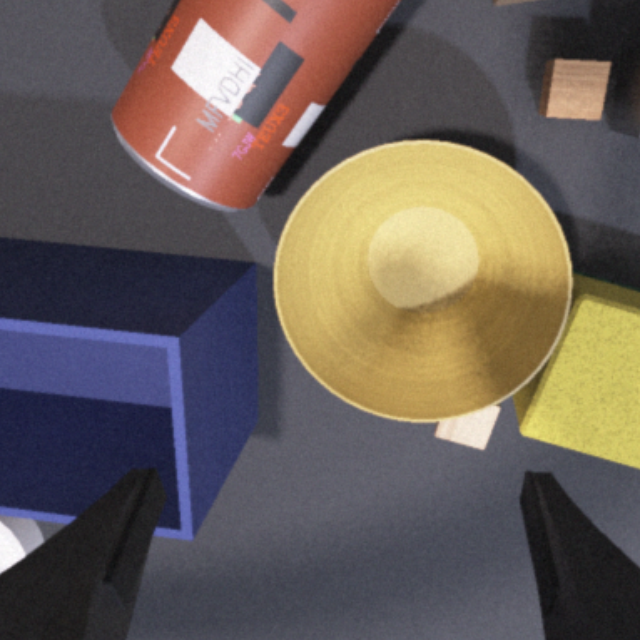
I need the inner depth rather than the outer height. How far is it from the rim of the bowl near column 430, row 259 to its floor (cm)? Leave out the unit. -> 5
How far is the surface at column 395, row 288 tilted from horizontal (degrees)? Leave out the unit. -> 0
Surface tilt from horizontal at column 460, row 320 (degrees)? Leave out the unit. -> 49
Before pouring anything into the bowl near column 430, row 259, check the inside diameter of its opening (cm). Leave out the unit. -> 12
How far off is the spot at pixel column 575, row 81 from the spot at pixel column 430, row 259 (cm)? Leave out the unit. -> 10
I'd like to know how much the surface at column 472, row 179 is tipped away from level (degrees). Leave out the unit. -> 55
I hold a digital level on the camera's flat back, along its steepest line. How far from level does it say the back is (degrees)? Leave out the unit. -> 25
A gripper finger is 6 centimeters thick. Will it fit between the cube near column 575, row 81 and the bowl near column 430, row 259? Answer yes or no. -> No.
